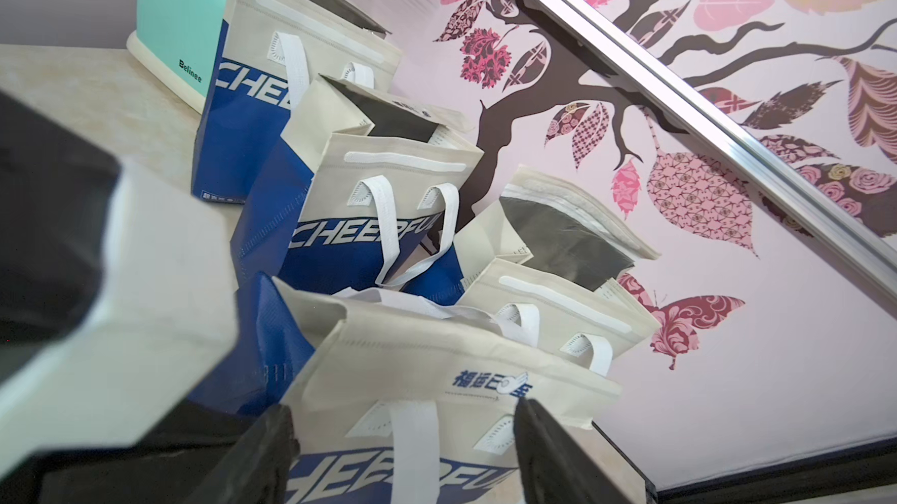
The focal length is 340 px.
whats the distance gripper tips -> the bag at 369,166
In cm, please.
about 23.3 centimetres
How far must I push the gripper forward so the fingertips line up with the white handle at 446,189, in cm?
about 26.9 centimetres
How far left/right must the TCP travel to sit in line with the white handle at 446,189, in cm?
right 4.2 centimetres
